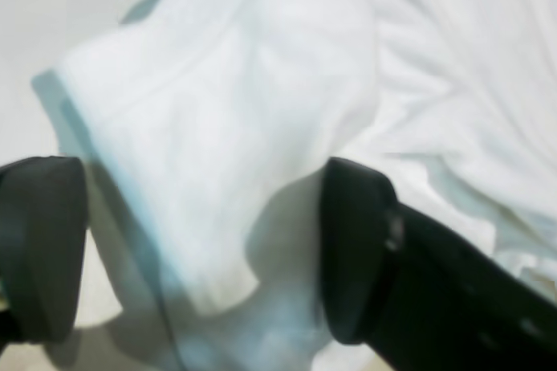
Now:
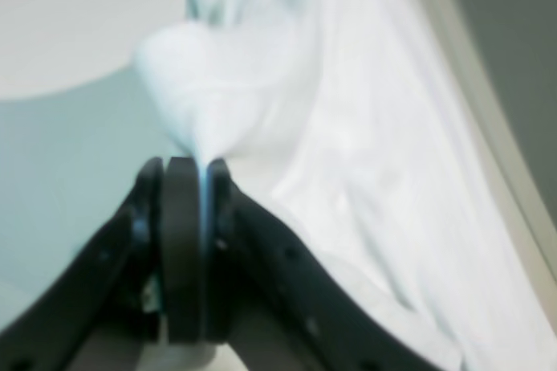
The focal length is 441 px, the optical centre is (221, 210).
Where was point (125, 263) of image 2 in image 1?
on the gripper
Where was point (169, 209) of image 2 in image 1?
on the gripper
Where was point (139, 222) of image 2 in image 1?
on the gripper
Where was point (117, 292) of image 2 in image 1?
on the gripper
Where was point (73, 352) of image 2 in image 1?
on the gripper
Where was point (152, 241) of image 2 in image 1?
on the gripper
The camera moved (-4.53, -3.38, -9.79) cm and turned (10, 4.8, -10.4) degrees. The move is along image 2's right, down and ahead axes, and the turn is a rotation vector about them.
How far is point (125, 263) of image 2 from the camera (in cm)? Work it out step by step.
Same point in image 1: it moves with the camera, so can't triangulate
Depth ≈ 8.3 cm
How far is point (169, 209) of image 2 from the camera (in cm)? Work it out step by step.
Same point in image 1: it moves with the camera, so can't triangulate
Depth ≈ 9.6 cm
